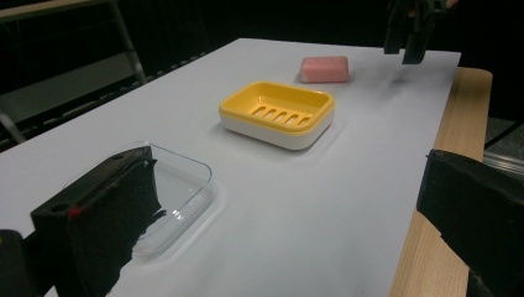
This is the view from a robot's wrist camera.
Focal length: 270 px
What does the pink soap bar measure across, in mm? 42 mm
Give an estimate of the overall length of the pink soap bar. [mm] 74 mm
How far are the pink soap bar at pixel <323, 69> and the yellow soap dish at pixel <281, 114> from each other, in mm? 129 mm
